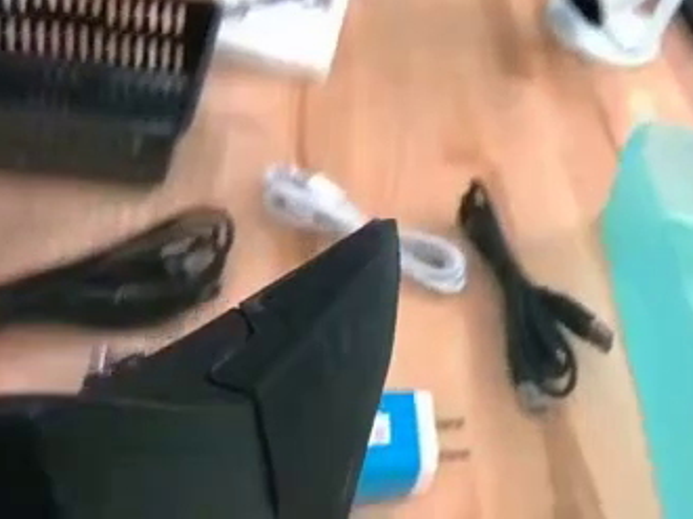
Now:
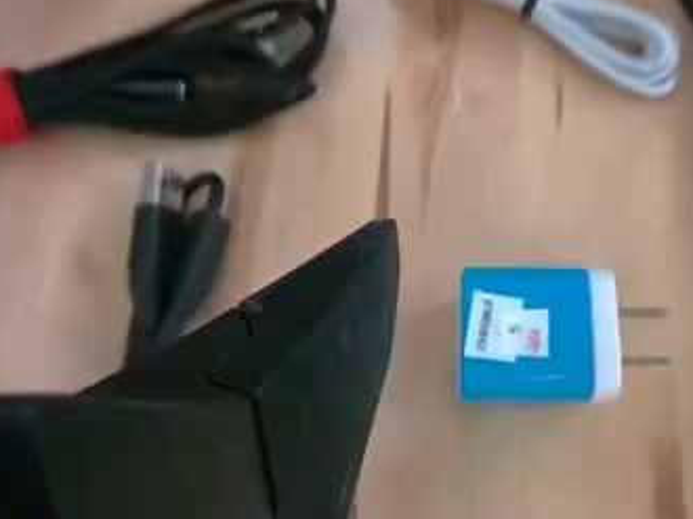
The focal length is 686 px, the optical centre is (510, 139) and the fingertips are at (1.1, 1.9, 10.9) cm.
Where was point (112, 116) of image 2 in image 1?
[64, 315]
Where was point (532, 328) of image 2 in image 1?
[379, 426]
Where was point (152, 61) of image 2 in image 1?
[98, 275]
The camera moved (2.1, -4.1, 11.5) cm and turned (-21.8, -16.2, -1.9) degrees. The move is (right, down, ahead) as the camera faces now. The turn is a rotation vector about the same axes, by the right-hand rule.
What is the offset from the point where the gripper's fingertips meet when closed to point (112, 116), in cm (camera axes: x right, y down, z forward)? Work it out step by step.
Same point in image 1: (64, 315)
Lens distortion: small
Without the rotation = (64, 315) rotated by (21.8, 16.2, 1.9) degrees = (308, 33)
Shift in x = 308 - 112 = 196 px
Pixels from centre = 308 - 510 = -202 px
Depth = (focal length × move right - pixels from centre × move ahead) / shift = (686 × 2.1 - (-202) × 11.5) / 196 = (1440.6 - (-2323)) / 196 = 3763.6 / 196 = 19.2 cm
Right of the camera ≈ -11.3 cm
Down from the camera ≈ -0.6 cm
From the fingertips = (right, down, depth) - fingertips = (-11.3, -0.6, 19.2) - (1.1, 1.9, 10.9) = (-12.4, -2.5, 8.3) cm
Between the fingers? no
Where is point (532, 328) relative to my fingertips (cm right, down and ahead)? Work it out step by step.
Same point in image 1: (379, 426)
Lens distortion: small
Without the rotation = (379, 426) rotated by (21.8, 16.2, 1.9) degrees = (575, 146)
Shift in y = 146 - 328 = -182 px
Pixels from centre = 146 - 139 = 7 px
Depth = (focal length × move down - pixels from centre × move ahead) / shift = (686 × (-4.1) - 7 × 11.5) / (-182) = (-2812.6 - 80.5) / (-182) = -2893.1 / (-182) = 15.9 cm
Right of the camera = (x - centre x) × depth / focal length = (532 - 510) × 15.9 / 686 = 0.5 cm
Down from the camera = (y - centre y) × depth / focal length = (328 - 139) × 15.9 / 686 = 4.4 cm
From the fingertips = (right, down, depth) - fingertips = (0.5, 4.4, 15.9) - (1.1, 1.9, 10.9) = (-0.6, 2.5, 5.0) cm
Between the fingers? no
